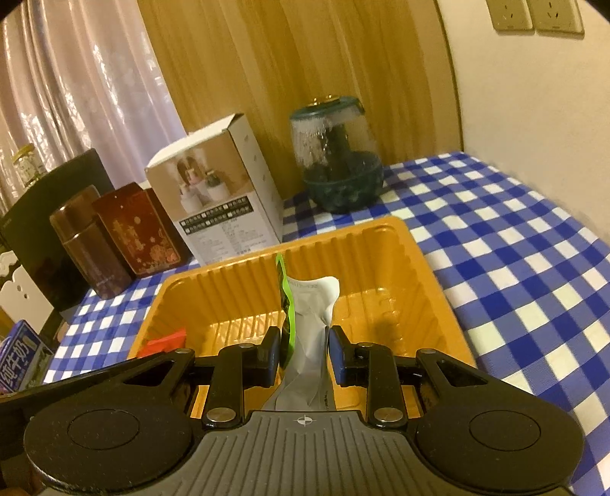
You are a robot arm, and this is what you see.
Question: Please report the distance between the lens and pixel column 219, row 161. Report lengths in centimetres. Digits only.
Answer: 32.7

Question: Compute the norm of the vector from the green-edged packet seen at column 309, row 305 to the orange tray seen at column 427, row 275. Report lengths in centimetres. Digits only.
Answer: 10.2

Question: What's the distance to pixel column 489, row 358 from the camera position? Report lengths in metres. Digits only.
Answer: 0.189

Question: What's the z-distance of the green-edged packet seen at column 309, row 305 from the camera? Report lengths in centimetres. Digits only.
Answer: 14.5

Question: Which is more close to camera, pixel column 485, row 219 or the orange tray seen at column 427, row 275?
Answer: orange tray seen at column 427, row 275

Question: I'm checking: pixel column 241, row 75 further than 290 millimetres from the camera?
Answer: yep

